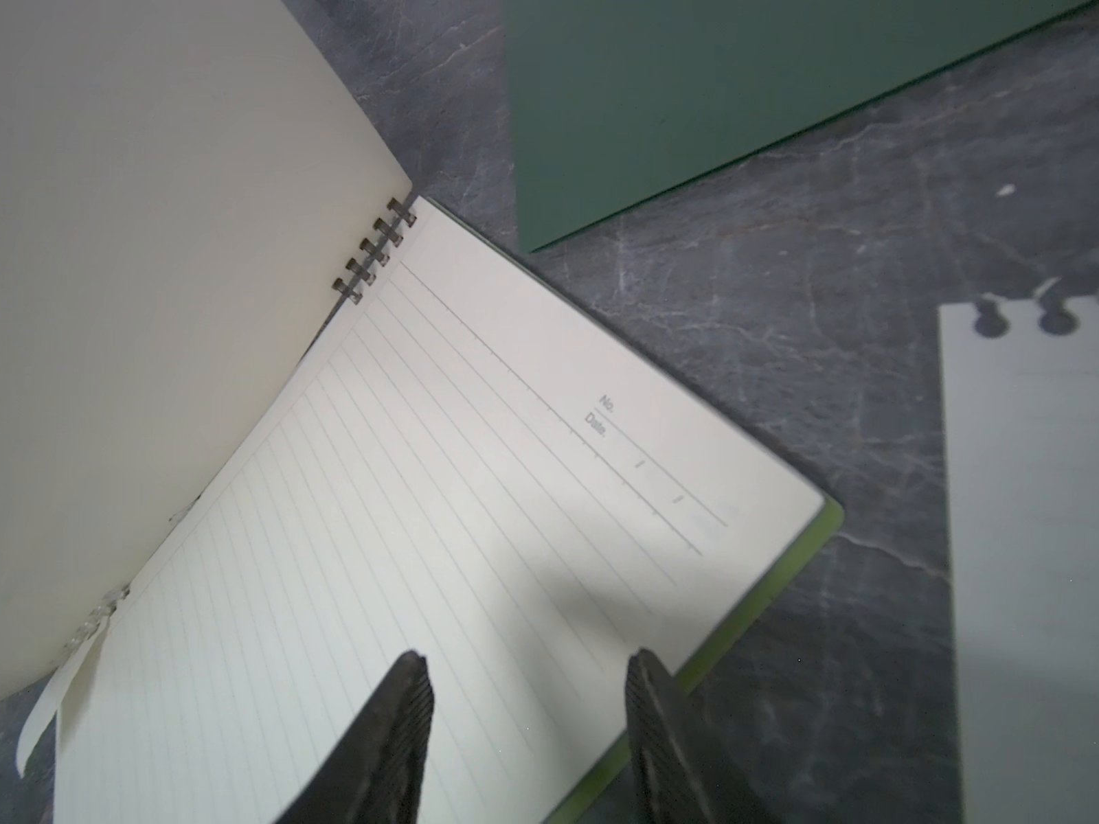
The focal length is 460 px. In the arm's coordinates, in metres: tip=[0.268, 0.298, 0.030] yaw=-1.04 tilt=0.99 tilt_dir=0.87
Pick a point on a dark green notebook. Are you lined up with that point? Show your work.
Dark green notebook: pixel (652, 90)
Where the gripper would land if lowered vertically: (567, 670)
Offset right in the image ~ 0.041 m
Offset up in the image ~ 0.166 m
Image right, in the arm's axes = (cos(yaw), sin(yaw)) = (cos(-1.04), sin(-1.04)) = (0.506, -0.862)
Image up, in the arm's axes = (-sin(yaw), cos(yaw)) = (0.862, 0.506)
Move = offset right * image right + offset up * image up = 0.041 * (0.506, -0.862) + 0.166 * (0.862, 0.506) = (0.164, 0.049) m
New position = tip + move = (0.268, 0.298) + (0.164, 0.049) = (0.432, 0.347) m
Length of the move = sqrt(0.164**2 + 0.049**2) = 0.171 m
Lined up (within 0.02 m)? 0.171 >= 0.02, so no
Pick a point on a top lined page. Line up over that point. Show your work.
Top lined page: pixel (482, 496)
Where the gripper would land if lowered vertically: (567, 670)
Offset right in the image ~ -0.025 m
Offset up in the image ~ 0.042 m
Image right, in the arm's axes = (cos(yaw), sin(yaw)) = (cos(-1.04), sin(-1.04)) = (0.506, -0.862)
Image up, in the arm's axes = (-sin(yaw), cos(yaw)) = (0.862, 0.506)
Move = offset right * image right + offset up * image up = -0.025 * (0.506, -0.862) + 0.042 * (0.862, 0.506) = (0.024, 0.043) m
New position = tip + move = (0.268, 0.298) + (0.024, 0.043) = (0.292, 0.341) m
Length of the move = sqrt(0.024**2 + 0.043**2) = 0.049 m
Lined up before the move (within 0.02 m)? 0.049 >= 0.02, so no
